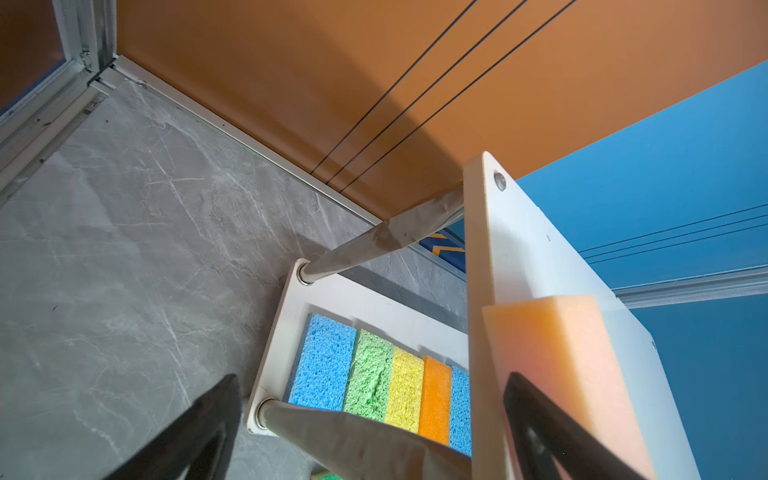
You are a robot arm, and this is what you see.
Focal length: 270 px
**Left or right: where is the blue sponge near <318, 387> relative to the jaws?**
left

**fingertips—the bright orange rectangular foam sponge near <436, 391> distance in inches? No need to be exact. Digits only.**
17

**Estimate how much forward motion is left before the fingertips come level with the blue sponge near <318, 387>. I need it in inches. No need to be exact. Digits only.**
6

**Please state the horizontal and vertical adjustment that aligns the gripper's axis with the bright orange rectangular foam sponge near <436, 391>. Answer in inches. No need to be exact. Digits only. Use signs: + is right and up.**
[4, -13]

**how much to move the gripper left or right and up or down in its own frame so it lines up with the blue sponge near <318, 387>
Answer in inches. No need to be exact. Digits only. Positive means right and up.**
[-3, -9]

